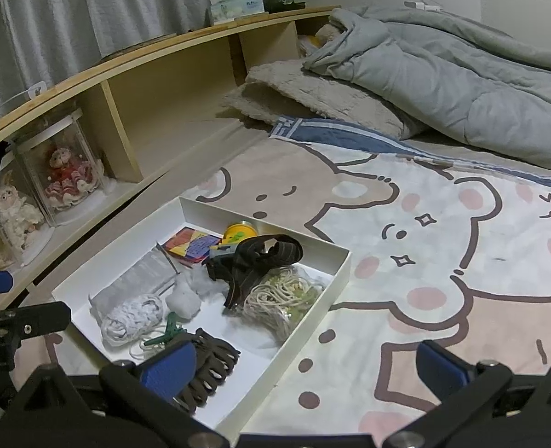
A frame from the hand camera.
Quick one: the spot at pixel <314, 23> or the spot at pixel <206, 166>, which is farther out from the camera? It would be the spot at pixel <314, 23>.
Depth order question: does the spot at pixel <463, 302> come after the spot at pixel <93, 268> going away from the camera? no
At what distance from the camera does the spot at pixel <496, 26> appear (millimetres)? That's 881 mm.
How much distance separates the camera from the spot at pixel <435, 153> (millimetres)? The camera is 715 mm from the spot at pixel <435, 153>.
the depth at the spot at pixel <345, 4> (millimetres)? 1158 mm or so.
